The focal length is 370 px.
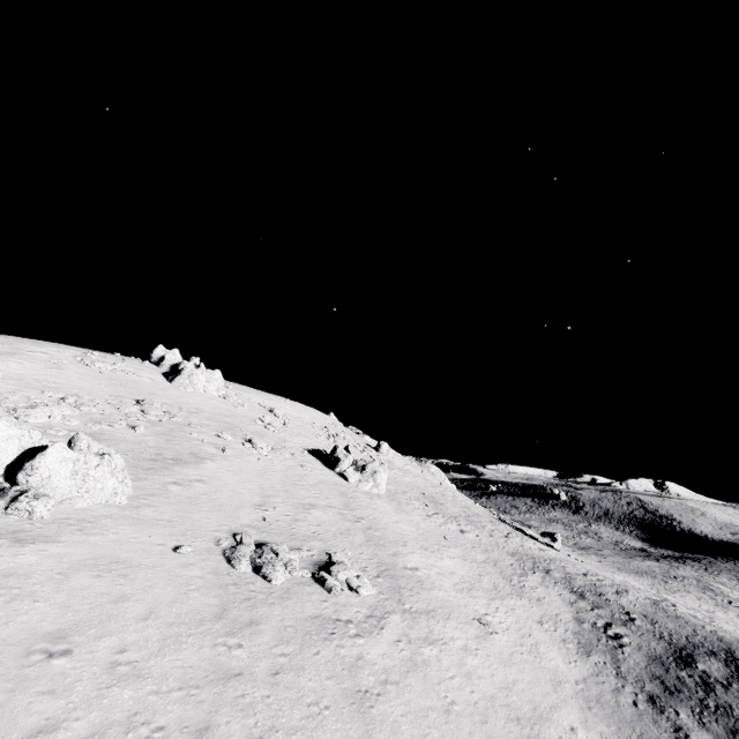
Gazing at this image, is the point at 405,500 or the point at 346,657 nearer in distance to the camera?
the point at 346,657

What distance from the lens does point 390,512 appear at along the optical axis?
101 ft

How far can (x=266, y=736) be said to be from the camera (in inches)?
348

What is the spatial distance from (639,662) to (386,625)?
13288mm

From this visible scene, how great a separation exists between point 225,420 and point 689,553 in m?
98.7

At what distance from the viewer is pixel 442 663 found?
14.0 metres

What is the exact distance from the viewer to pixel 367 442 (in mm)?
72062

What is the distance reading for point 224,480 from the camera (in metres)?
23.5

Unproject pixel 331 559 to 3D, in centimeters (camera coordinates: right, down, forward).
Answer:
(-189, 956, 1859)

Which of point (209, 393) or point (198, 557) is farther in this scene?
point (209, 393)

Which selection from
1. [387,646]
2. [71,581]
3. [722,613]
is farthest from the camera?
[722,613]

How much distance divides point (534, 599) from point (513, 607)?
288cm

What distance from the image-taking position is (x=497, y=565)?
2716 cm

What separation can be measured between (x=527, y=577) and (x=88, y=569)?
26.0 m

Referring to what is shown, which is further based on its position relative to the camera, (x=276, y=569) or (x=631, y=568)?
(x=631, y=568)

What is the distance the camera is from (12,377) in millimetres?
26391

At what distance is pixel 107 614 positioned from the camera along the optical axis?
1074 cm

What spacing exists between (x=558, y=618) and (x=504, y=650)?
23.2 ft

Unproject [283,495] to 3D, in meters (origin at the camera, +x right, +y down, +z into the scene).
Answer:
(-5.78, 8.49, 24.81)

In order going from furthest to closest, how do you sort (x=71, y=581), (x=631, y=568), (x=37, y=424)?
(x=631, y=568) > (x=37, y=424) > (x=71, y=581)

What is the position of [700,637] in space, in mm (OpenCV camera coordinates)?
(18732, 15201, 20922)

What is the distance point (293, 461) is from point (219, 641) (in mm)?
22354

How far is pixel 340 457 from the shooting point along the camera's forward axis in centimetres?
3641
